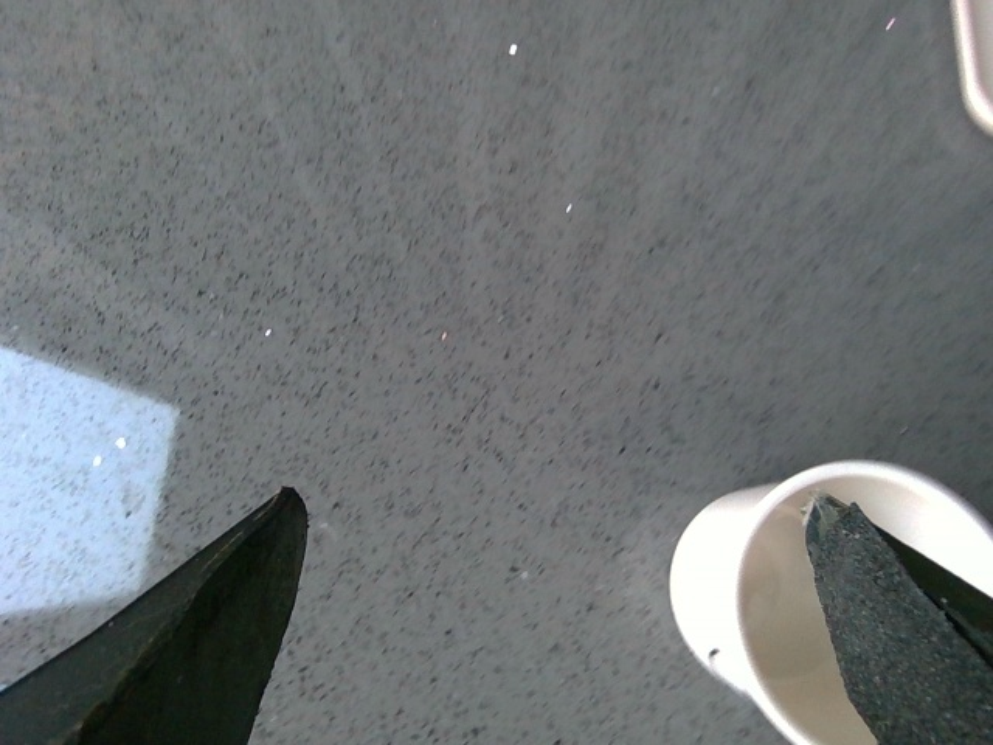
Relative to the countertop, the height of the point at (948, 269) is 0 mm.
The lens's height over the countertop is 287 mm.
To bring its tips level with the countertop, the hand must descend 183 mm.
